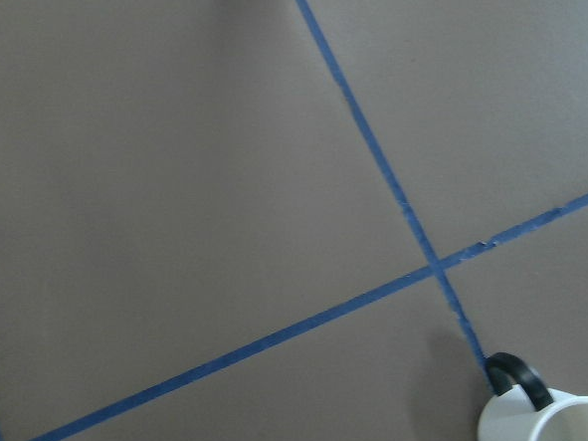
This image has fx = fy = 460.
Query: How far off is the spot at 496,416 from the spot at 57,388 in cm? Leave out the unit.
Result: 36
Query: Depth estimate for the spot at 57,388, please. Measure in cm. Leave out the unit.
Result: 39
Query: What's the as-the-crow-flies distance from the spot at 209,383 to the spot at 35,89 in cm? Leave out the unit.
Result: 31
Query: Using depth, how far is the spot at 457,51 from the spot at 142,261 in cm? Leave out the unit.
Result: 36
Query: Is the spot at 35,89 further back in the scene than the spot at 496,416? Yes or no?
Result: yes
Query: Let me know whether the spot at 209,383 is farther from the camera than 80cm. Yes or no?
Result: no
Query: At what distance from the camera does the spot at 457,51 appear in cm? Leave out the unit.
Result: 45
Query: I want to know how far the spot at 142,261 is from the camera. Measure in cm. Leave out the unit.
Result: 41
